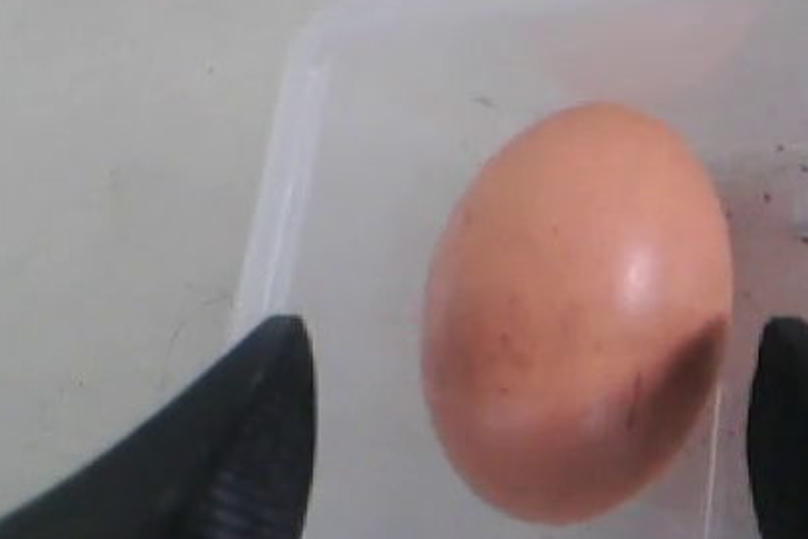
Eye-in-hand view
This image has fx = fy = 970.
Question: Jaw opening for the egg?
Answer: 4.2 centimetres.

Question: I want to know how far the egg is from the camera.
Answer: 12.0 centimetres.

